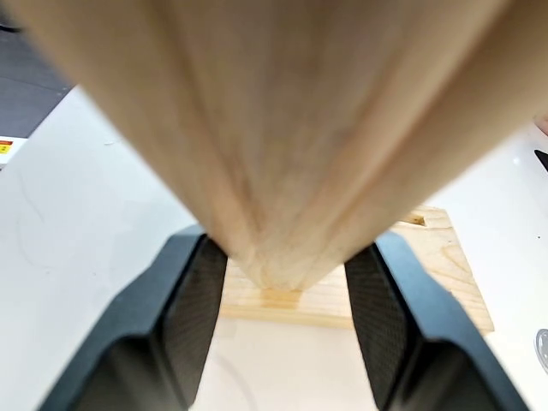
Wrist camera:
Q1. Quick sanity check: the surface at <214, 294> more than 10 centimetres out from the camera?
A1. no

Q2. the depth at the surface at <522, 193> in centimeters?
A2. Looks like 34.5 centimetres.

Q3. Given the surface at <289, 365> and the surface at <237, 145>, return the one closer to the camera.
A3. The surface at <237, 145> is closer.

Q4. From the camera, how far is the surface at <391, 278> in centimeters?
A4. Close to 6.3 centimetres.

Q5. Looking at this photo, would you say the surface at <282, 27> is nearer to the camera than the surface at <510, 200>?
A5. yes

